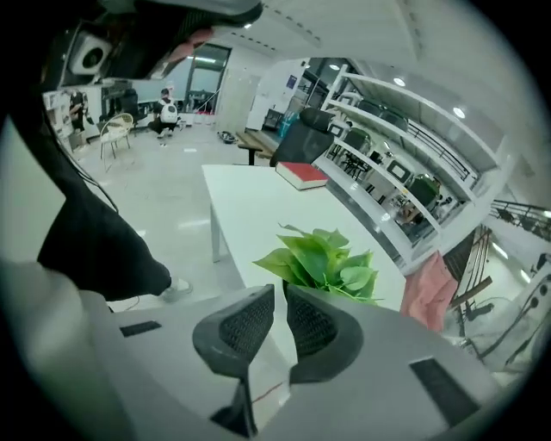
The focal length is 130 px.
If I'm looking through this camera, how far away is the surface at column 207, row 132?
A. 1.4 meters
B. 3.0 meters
B
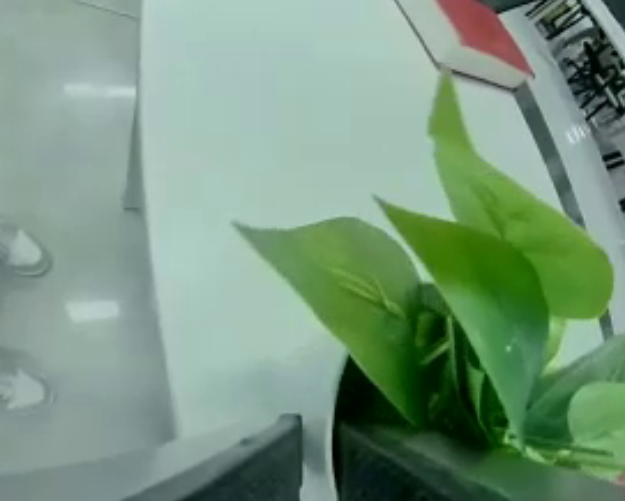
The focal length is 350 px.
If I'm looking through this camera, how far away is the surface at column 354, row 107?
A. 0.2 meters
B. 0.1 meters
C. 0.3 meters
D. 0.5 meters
C
